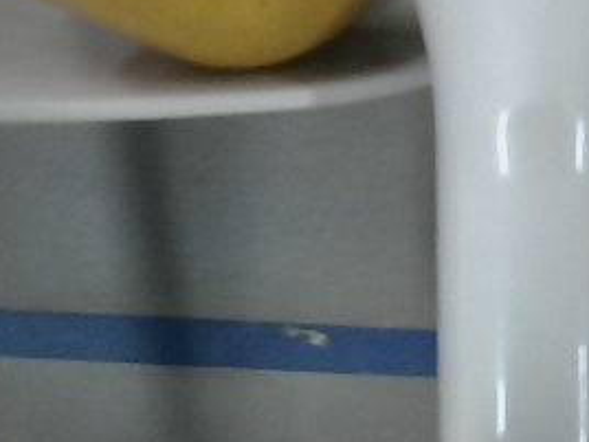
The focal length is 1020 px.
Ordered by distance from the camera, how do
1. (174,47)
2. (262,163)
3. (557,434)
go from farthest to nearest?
(262,163) → (174,47) → (557,434)

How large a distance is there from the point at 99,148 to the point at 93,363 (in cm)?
4.2

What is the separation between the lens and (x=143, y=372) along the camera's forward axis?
0.650 ft

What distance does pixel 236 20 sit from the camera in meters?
0.147

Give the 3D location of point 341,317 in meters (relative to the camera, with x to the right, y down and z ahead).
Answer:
(0.009, 0.018, 0.189)

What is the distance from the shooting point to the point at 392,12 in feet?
0.527

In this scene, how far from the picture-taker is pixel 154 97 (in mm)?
156

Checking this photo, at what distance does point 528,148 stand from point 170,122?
7.7cm

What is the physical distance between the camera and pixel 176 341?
19.5cm

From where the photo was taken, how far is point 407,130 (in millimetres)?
177

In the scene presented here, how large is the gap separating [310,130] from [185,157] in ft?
0.075

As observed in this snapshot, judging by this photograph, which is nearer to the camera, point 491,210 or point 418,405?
point 491,210

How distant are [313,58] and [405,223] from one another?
0.038 meters

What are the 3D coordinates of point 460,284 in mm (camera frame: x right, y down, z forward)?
(22, 8, 132)

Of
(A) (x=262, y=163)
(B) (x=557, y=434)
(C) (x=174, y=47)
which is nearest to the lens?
(B) (x=557, y=434)

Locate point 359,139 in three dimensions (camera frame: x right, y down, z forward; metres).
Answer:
(0.011, -0.014, 0.179)

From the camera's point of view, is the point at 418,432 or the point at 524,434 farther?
the point at 418,432

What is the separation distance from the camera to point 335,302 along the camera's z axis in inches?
7.42

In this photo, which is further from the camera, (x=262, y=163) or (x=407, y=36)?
(x=262, y=163)

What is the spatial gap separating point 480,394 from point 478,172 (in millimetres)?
29

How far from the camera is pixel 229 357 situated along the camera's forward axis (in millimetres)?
195

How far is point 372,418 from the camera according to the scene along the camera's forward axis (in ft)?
0.638

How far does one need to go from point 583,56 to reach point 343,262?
0.073 m
